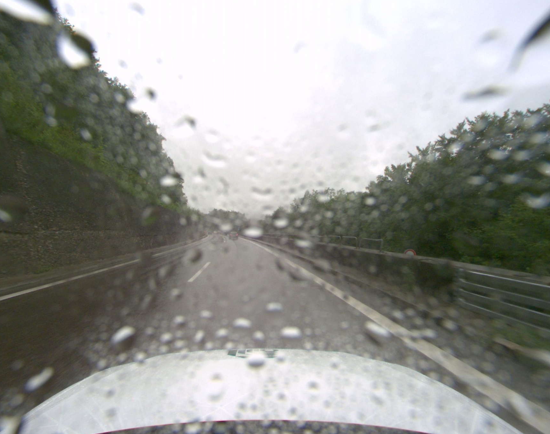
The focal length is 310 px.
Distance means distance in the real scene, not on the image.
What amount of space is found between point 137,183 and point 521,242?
43134mm

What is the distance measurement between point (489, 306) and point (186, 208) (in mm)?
51312

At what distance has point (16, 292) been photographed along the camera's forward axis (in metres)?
7.81

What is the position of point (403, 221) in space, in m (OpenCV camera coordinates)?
(11.28, 0.45, 28.77)

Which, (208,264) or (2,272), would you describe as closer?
(2,272)

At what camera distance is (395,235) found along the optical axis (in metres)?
26.9

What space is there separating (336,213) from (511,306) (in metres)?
44.1

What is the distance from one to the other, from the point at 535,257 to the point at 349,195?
29.8 metres

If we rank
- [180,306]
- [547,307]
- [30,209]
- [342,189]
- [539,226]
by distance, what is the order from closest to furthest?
[547,307] < [180,306] < [30,209] < [539,226] < [342,189]

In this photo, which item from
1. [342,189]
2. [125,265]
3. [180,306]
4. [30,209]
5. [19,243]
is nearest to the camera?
[180,306]

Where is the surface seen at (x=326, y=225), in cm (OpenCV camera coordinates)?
(719, 138, 4541)

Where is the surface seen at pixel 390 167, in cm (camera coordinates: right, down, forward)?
(1292, -548, 3703)

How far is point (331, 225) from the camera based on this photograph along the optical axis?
45.8 m

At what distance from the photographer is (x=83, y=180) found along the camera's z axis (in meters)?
15.6

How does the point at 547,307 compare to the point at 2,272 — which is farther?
the point at 2,272

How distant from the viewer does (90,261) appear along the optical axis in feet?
45.3

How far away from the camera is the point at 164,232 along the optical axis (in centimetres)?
2994

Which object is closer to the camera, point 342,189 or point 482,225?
point 482,225

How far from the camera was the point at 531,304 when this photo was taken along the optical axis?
14.5ft

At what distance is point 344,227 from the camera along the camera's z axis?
3669 centimetres

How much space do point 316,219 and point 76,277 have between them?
50.9m

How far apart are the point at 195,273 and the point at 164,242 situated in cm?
1937

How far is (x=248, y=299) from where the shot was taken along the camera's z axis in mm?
7023
